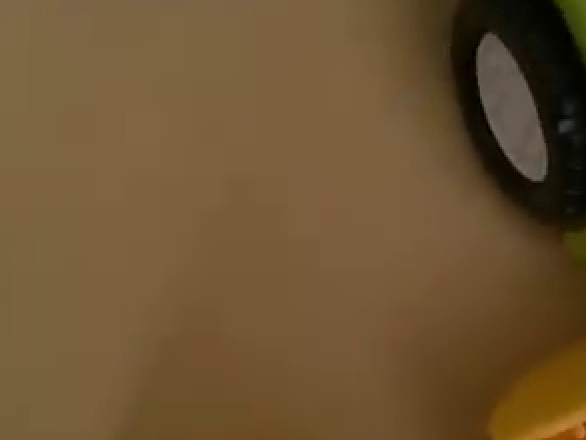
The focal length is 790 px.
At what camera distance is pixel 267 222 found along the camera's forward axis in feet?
0.33

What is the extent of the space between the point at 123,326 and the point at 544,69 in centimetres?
5.8

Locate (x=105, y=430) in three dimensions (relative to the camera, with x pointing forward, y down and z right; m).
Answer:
(0.101, 0.028, -0.025)

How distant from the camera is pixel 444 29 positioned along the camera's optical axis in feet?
0.34

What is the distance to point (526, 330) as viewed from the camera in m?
0.10

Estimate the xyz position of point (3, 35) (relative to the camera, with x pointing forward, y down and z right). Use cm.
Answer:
(10.1, -2.4, -3.7)

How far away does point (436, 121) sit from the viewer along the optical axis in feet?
0.34

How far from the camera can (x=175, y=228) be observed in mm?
101

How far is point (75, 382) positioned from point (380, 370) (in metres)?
0.04

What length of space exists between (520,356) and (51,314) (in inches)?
2.41

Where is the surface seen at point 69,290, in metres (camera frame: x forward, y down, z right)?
(0.101, 0.009, -0.029)

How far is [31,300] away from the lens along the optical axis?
0.329 feet

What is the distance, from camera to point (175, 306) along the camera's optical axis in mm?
101

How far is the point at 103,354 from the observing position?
0.330 ft

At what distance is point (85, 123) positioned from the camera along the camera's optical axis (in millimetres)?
101

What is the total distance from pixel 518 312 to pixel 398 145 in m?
0.03

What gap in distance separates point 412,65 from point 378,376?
0.04 m

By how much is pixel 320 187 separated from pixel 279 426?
0.03m
